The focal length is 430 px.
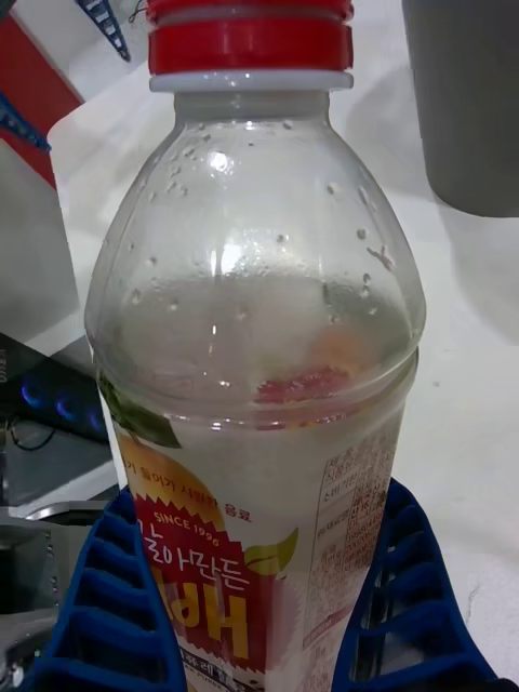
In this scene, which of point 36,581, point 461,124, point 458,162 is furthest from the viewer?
point 36,581

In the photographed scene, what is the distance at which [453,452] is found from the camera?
32.8cm

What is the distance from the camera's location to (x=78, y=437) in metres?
1.167

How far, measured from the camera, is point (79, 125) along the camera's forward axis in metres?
0.732

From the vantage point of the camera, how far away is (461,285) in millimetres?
381

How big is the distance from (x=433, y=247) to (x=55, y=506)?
55.4 centimetres

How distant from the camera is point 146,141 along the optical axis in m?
0.645

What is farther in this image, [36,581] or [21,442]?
[21,442]

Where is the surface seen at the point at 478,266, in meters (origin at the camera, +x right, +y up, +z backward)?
(0.203, 0.075, -0.383)

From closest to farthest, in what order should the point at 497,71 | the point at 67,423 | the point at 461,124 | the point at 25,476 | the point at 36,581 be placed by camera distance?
the point at 497,71, the point at 461,124, the point at 36,581, the point at 67,423, the point at 25,476

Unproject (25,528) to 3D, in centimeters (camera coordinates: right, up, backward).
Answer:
(-24.8, -19.4, -45.4)

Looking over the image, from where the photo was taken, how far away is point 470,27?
26.7 cm

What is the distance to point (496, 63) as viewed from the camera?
278 mm

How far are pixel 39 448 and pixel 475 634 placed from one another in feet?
4.567

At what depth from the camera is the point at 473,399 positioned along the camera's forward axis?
33.9 centimetres

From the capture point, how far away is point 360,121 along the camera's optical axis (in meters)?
0.506

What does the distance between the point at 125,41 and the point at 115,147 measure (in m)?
0.344

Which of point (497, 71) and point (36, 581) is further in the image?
point (36, 581)

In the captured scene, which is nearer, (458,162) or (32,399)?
(458,162)

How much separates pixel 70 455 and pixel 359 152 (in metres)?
1.229

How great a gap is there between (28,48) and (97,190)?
143.2cm

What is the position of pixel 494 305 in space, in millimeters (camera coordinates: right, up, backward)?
(206, 38, -363)

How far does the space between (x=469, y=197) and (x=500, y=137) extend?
72 millimetres
